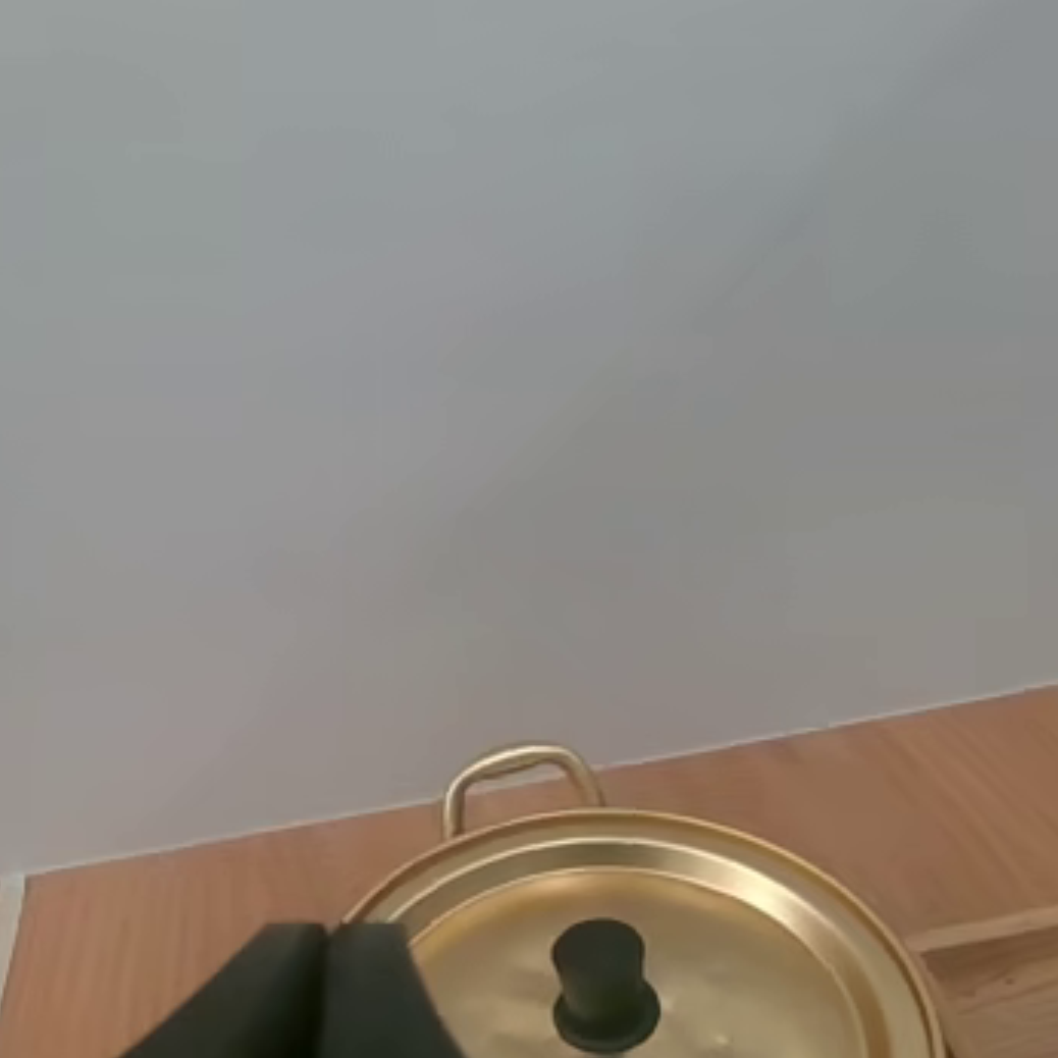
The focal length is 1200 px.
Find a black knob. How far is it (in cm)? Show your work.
Location: (610, 1007)
Edges: (602, 918), (608, 1053)
Span in the image = sqrt((608 - 602)^2 + (1053 - 918)^2) = 135 px
Actual span: about 3.4 cm
Distance = focal length * actual span / span in the image = 1200 * 3.4 / 135 = 30.2 cm
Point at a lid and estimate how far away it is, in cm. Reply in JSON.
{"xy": [671, 998], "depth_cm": 31.5}
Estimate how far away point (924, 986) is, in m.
0.309
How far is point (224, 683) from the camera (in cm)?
47.9
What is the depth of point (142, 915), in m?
0.480
